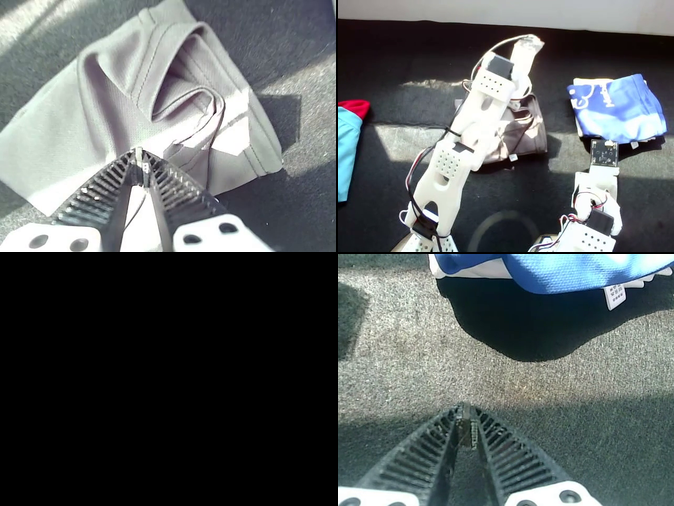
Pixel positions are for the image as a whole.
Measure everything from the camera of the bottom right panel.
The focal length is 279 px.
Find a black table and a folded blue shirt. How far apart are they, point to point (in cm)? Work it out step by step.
Black table: at (380, 333), depth ≈ 16.1 cm
Folded blue shirt: at (546, 254), depth ≈ 13.4 cm
Gap across the image ≈ 9.6 cm
Depth gap = 16.1 - 13.4 = 2.7 cm
Distance = √(gap across the image² + depth gap²) = √(9.6² + 2.7²) = 10.0 cm
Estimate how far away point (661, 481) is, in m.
0.17
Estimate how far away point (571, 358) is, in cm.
18.3
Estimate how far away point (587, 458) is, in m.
0.17
